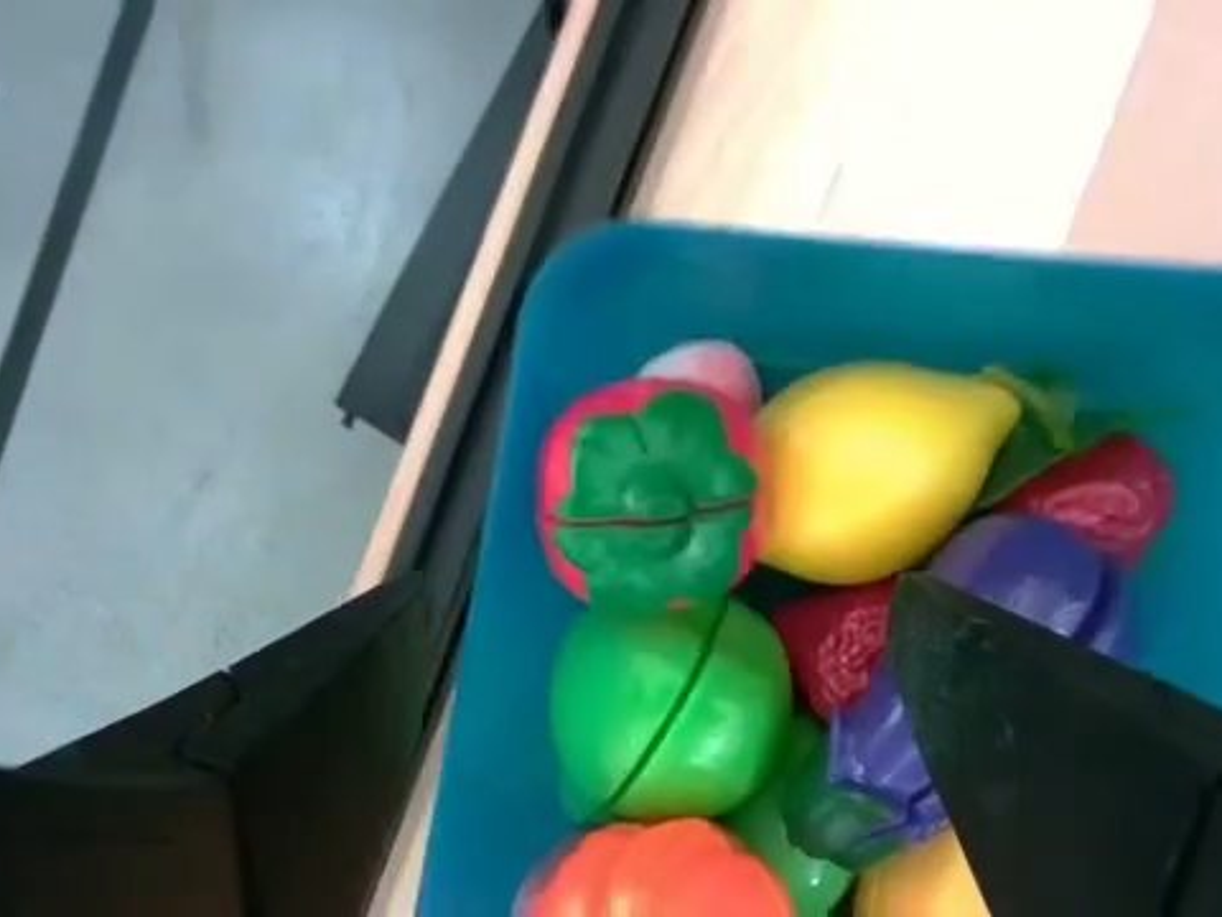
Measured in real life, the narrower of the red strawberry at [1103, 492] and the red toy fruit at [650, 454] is the red strawberry.
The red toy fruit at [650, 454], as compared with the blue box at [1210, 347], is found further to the left in the image.
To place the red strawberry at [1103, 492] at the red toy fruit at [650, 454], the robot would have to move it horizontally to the left in the image.
